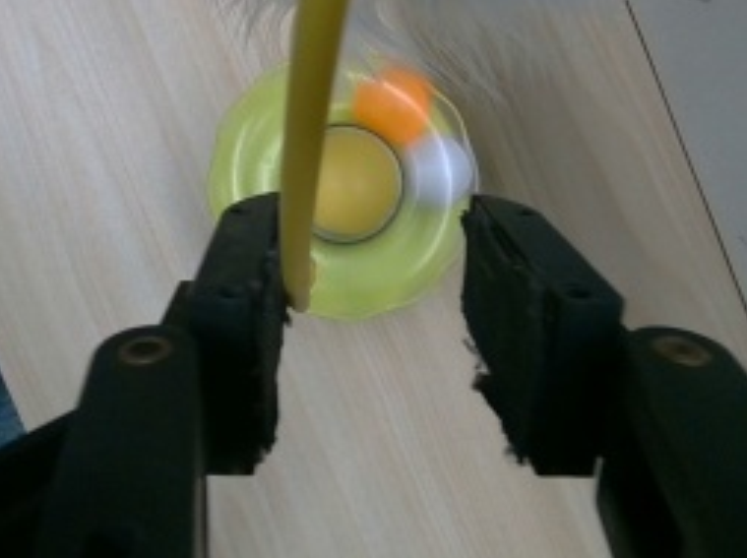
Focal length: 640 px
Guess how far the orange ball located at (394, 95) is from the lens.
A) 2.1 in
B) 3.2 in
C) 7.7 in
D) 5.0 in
C) 7.7 in
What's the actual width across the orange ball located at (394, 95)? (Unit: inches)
0.9 in
